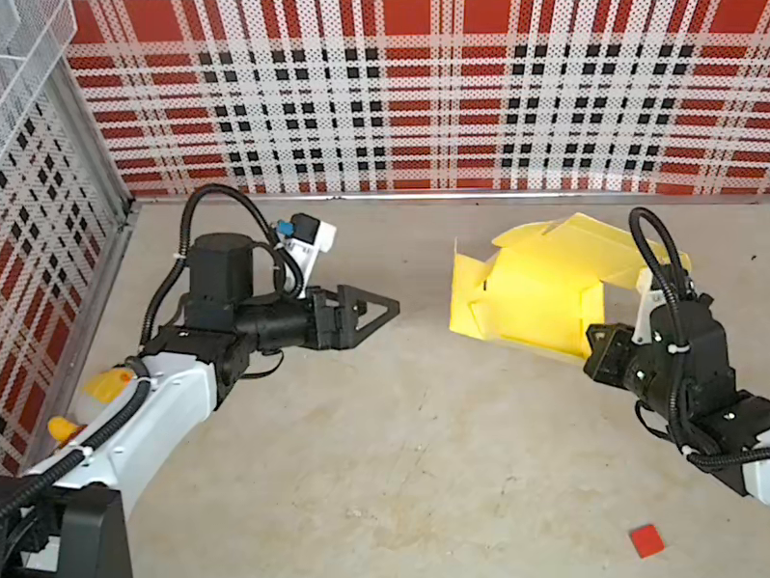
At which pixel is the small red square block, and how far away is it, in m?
(646, 538), 0.868 m
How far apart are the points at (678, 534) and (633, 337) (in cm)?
28.5
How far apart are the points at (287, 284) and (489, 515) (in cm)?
39.7
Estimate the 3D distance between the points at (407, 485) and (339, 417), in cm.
13.7
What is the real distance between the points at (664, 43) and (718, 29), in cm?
7.6
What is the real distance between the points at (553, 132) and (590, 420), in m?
0.496
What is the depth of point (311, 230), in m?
0.773
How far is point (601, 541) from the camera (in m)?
0.865
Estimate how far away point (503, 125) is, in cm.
118.2
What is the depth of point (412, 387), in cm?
100.2
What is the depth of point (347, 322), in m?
0.732
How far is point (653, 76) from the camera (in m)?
1.103
